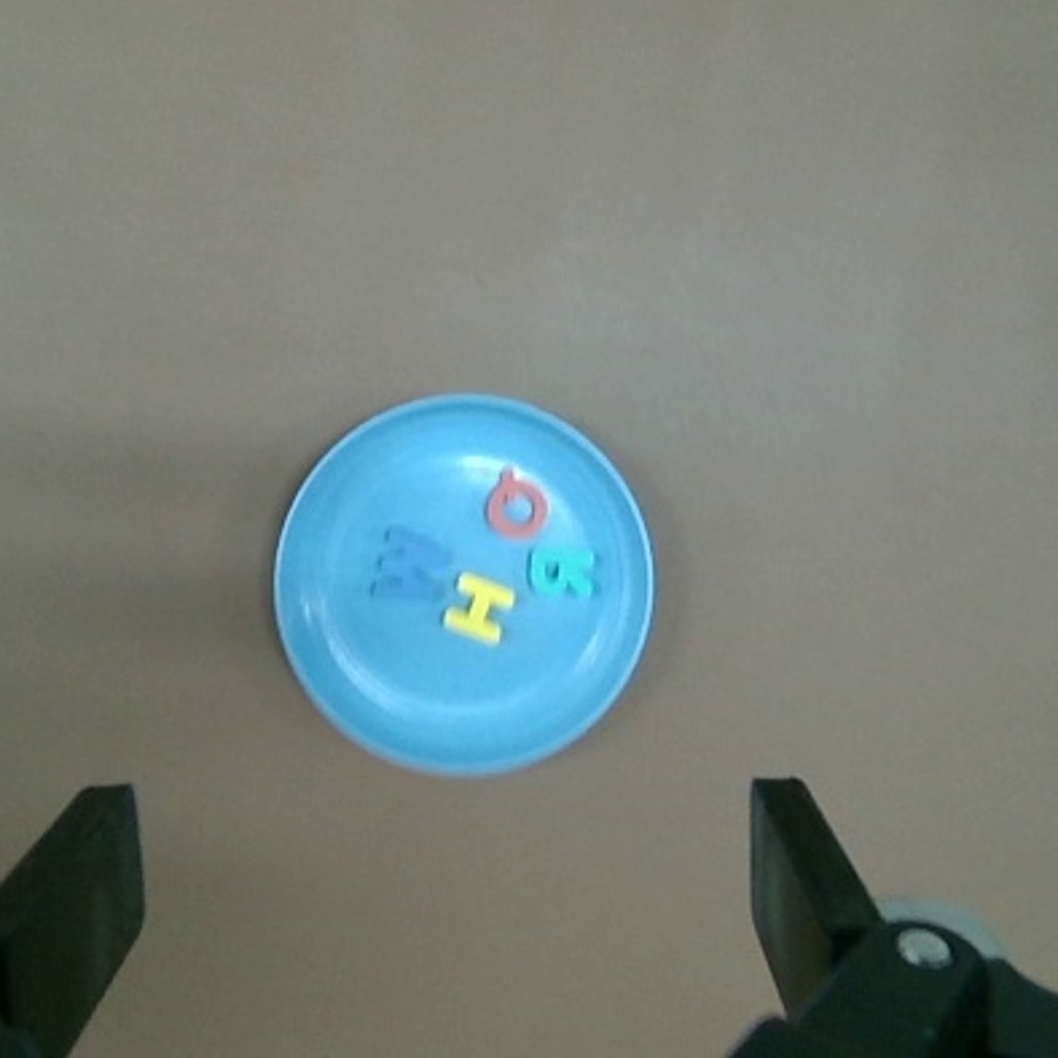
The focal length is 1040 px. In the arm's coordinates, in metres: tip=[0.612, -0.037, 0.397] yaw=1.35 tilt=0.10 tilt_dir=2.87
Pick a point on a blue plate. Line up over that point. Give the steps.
Blue plate: at (465, 554)
Spot straight below the gripper: (486, 520)
Offset right in the image ≈ -0.011 m
Offset up in the image ≈ -0.018 m
Image right, in the arm's axes = (cos(yaw), sin(yaw)) = (cos(1.35), sin(1.35)) = (0.219, 0.976)
Image up, in the arm's axes = (-sin(yaw), cos(yaw)) = (-0.976, 0.219)
Move = offset right * image right + offset up * image up = -0.011 * (0.219, 0.976) + (-0.018) * (-0.976, 0.219) = (0.015, -0.015) m
New position = tip + move = (0.612, -0.037) + (0.015, -0.015) = (0.627, -0.052) m
Distance to move = sqrt(0.015^2 + (-0.015)^2) = 0.021 m
Lined up before moving (within 0.02 m)? 0.021 >= 0.02, so no
